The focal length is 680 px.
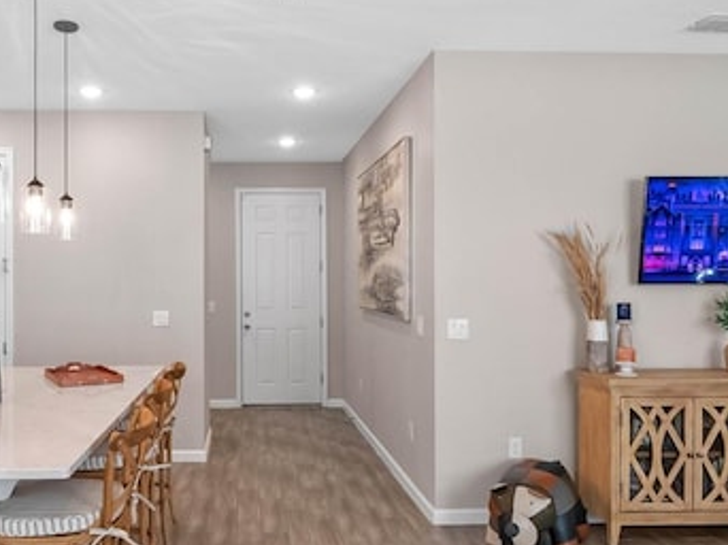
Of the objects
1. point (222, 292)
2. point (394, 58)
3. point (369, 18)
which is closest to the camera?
point (369, 18)

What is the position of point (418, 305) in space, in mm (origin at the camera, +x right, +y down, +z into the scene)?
(312, 203, 4316)

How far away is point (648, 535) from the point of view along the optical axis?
13.0ft

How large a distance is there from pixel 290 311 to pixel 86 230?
2.87m

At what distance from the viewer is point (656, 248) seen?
409 cm

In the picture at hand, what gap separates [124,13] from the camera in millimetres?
3133

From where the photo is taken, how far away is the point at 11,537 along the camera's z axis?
1982 mm

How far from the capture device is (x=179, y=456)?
499 cm

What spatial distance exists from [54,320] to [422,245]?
2.76 meters

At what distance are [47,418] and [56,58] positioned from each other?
89.5 inches

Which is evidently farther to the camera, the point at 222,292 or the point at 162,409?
the point at 222,292

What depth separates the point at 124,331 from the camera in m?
4.89

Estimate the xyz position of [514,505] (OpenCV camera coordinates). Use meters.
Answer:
(0.73, 1.17, 3.60)

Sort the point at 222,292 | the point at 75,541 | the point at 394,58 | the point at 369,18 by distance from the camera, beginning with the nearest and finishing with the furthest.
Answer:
the point at 75,541, the point at 369,18, the point at 394,58, the point at 222,292

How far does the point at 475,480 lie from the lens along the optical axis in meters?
4.00

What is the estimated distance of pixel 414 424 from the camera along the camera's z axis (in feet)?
14.5

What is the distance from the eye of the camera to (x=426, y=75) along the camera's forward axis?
13.5 feet

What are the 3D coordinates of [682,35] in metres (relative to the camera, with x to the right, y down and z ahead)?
(1.65, -1.26, 3.90)

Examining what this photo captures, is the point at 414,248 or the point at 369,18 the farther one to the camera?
the point at 414,248

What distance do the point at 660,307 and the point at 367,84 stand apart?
7.31 ft

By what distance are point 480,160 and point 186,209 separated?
7.21 feet

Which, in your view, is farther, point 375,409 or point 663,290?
point 375,409

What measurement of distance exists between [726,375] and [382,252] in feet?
7.44
